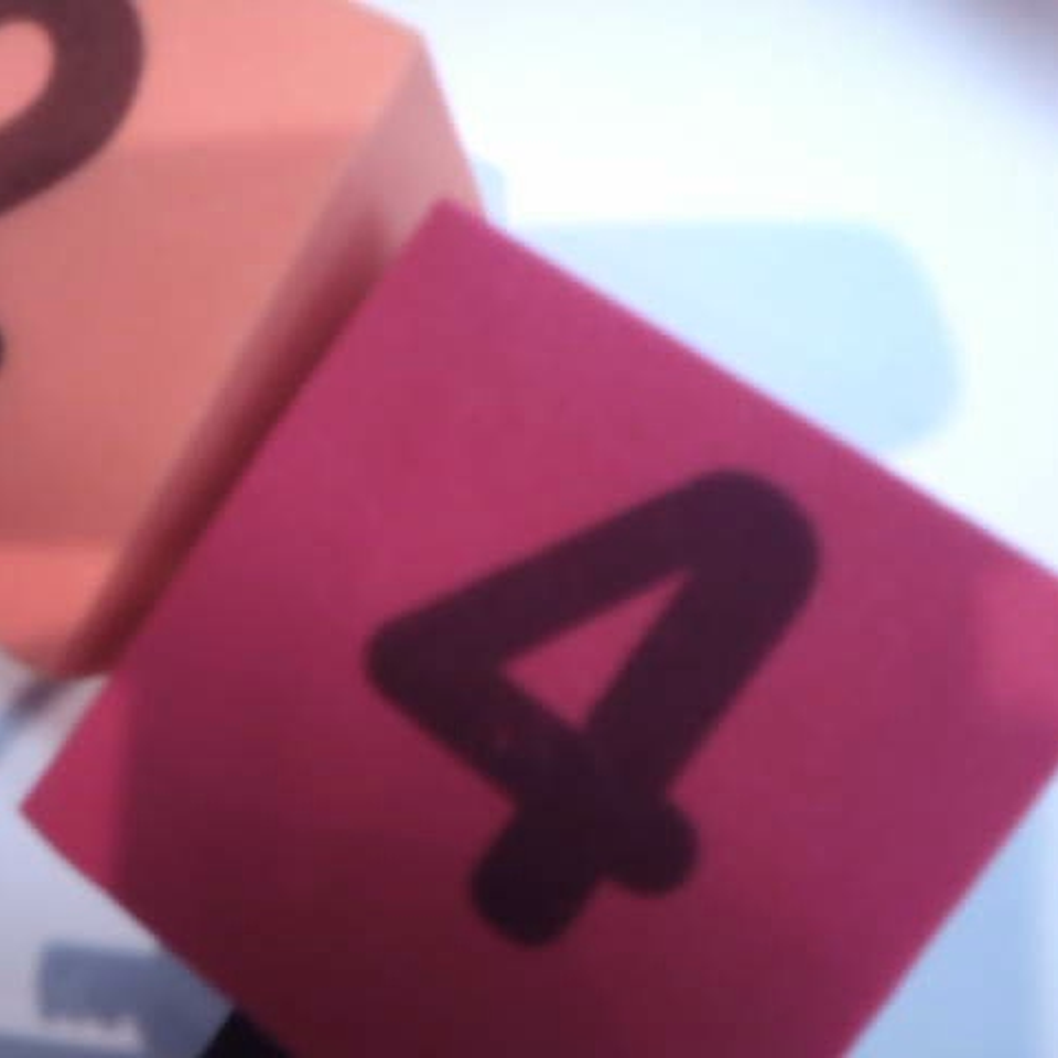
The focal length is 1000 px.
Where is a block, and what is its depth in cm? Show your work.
Position in the image: (563, 715)
Endpoints: (220, 513), (905, 967)
Size in the image = √((905 - 220)² + (967 - 513)²) = 822 px
True size ≈ 5.0 cm
Depth = focal length · true size / size in the image = 1000 · 5.0 / 822 = 6.1 cm
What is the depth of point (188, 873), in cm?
6.5
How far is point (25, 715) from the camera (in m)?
0.123
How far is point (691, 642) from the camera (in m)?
0.061
